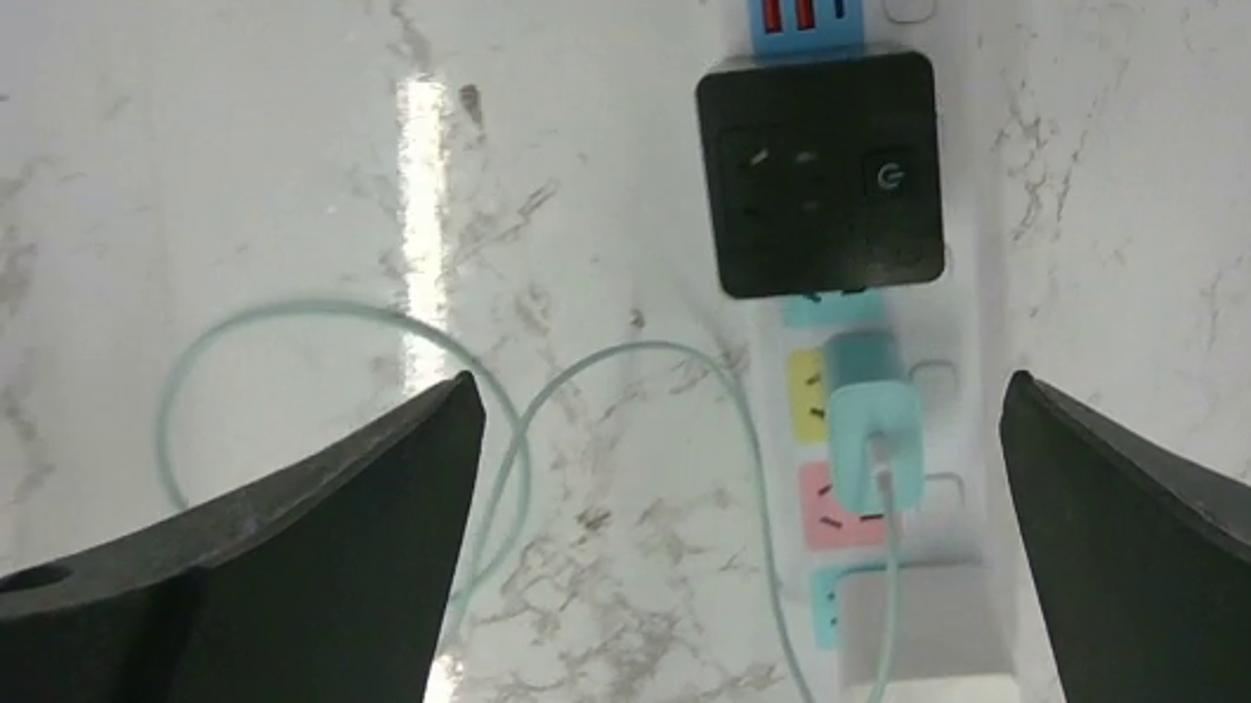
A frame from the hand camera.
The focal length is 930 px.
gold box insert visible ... no
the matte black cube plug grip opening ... 2.3 inches
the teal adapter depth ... 10.6 inches
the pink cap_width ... no pink cap in this image
